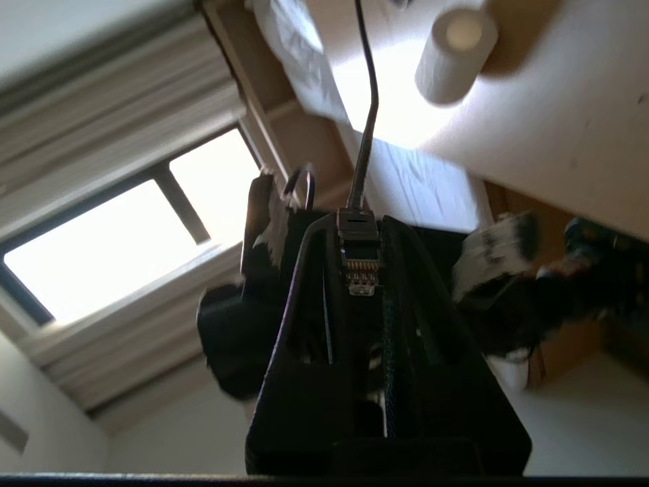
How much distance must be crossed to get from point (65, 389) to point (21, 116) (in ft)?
6.291

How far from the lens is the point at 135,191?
293.5cm

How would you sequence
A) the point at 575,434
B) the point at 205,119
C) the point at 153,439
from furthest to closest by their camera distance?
1. the point at 153,439
2. the point at 205,119
3. the point at 575,434

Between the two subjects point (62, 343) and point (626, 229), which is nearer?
point (626, 229)

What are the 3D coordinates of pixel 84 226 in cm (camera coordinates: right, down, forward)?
(-161.9, -11.1, 292.8)

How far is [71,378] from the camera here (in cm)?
311.9

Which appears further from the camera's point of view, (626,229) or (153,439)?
(153,439)

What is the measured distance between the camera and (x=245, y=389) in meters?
0.297

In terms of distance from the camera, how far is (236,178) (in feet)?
10.145

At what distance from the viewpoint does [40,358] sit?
9.730 ft

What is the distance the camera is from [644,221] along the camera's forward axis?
0.438 metres

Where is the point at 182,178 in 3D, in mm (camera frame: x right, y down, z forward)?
(-972, -448, 3001)

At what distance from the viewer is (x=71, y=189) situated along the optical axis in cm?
265.1

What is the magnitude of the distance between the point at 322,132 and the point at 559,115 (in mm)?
2379

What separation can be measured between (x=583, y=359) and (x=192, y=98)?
260.4 cm

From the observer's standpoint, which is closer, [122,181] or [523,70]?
[523,70]

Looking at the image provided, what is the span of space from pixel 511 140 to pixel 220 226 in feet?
9.107

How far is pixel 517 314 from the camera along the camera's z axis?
21.37 inches

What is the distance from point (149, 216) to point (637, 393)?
9.681 feet

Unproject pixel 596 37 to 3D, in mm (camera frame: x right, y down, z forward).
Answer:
(241, -182, 384)

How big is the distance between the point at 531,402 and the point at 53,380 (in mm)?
3092

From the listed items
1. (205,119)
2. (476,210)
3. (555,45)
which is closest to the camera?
(555,45)

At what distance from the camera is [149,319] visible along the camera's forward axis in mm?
3121
